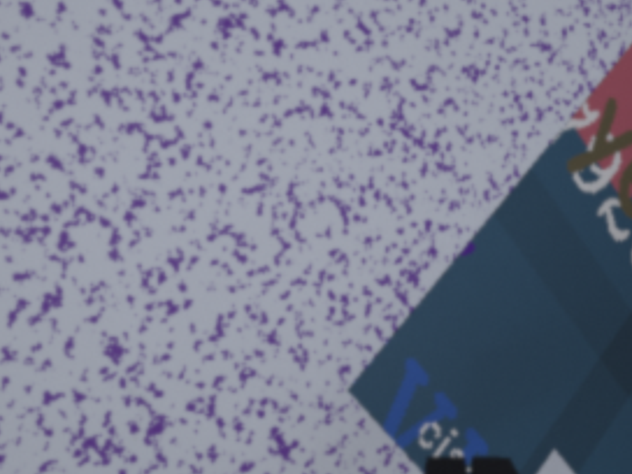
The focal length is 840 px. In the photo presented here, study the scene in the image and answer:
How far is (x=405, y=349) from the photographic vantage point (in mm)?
110

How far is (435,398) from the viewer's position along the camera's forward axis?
0.113m

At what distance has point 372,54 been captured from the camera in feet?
0.342

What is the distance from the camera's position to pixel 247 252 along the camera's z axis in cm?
9.9
